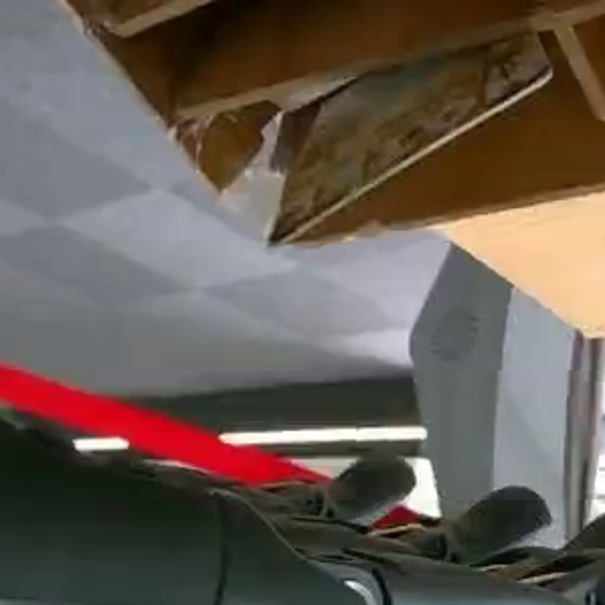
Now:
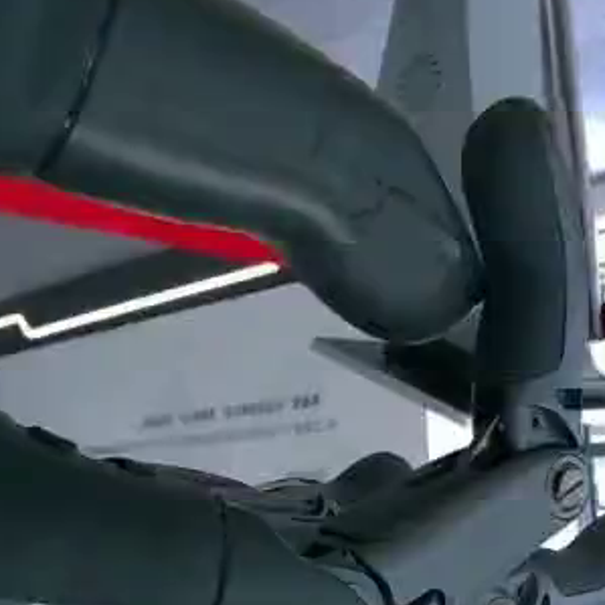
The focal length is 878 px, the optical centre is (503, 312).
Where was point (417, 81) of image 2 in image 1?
[454, 332]
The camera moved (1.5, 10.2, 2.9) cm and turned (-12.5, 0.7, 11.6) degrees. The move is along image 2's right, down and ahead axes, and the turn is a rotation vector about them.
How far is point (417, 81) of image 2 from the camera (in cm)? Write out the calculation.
Match in image 1: (454, 332)
Lens distortion: small
With the camera's turn undone = (454, 332) rotated by (12.5, -0.7, -11.6) degrees = (428, 150)
Parallax in y = 150 - 81 = 69 px
Pixels from centre = 150 - 312 = -162 px
Depth = (focal length · move down - pixels from centre · move ahead) / parallax = (878 · 10.2 - (-162) · 2.9) / 69 = (8955.6 - (-469.8)) / 69 = 9425.4 / 69 = 136.6 cm
